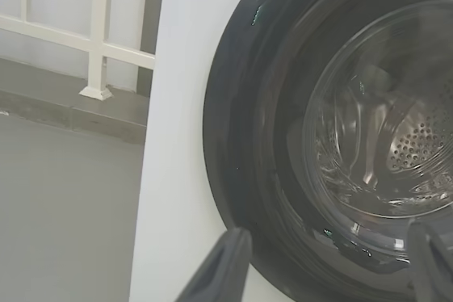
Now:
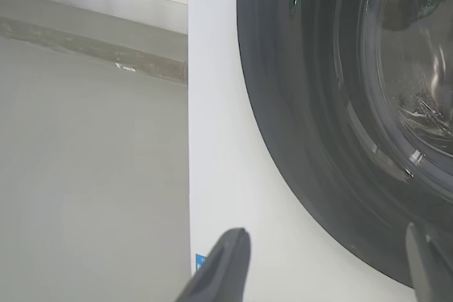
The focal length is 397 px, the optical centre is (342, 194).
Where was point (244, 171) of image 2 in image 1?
[191, 237]
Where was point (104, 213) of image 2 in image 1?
out of view
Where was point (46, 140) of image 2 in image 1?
out of view
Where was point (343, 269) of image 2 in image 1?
out of view
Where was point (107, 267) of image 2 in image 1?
out of view
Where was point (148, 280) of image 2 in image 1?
out of view
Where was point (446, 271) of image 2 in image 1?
on the gripper
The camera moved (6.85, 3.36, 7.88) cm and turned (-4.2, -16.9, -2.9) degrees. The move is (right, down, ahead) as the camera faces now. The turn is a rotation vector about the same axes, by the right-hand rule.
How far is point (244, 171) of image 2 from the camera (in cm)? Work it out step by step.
Match in image 1: (191, 237)
Lens distortion: small
Corrected for the turn = (191, 237) rotated by (4.2, 16.9, 2.9) degrees = (314, 201)
Shift in x = 314 − 244 = 70 px
Pixels from centre = 314 − 342 = -28 px
Depth = (focal length × move right − pixels from centre × move ahead) / shift = (397 × 6.85 − (-28) × 7.88) / 70 = (2719.45 − (-220.64)) / 70 = 2940.09 / 70 = 42.0 cm
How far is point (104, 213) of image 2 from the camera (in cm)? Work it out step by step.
Match in image 1: out of view, so can't triangulate
Estimated depth ≈ 74.2 cm
